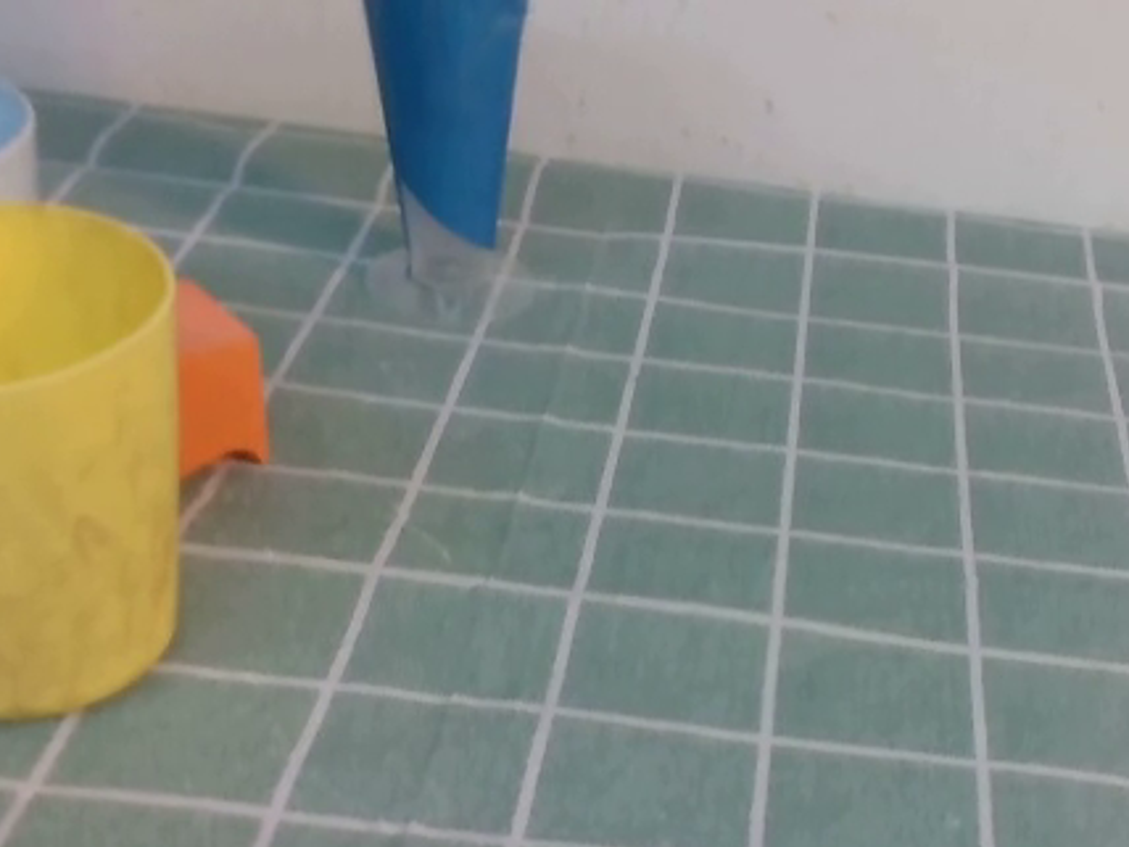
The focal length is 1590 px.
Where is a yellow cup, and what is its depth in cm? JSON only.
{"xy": [27, 449], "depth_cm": 29.4}
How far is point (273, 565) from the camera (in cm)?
38.6
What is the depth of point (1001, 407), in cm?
47.7
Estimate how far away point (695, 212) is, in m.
0.548
